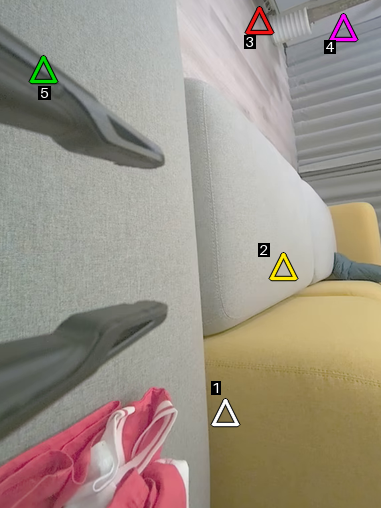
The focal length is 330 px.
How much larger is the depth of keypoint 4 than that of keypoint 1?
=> ~2903 mm
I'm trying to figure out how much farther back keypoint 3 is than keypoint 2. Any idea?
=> ~1758 mm
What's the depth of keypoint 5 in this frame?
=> ~62 mm
